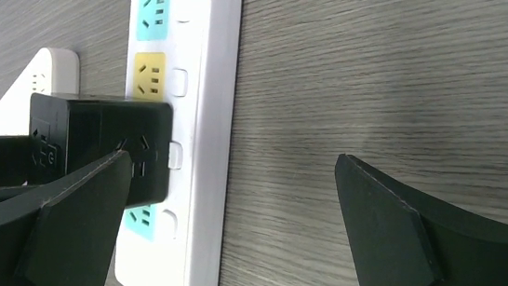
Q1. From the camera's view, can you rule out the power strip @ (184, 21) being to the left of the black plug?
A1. yes

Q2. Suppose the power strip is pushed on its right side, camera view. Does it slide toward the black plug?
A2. yes

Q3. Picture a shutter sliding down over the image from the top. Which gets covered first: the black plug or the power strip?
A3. the power strip

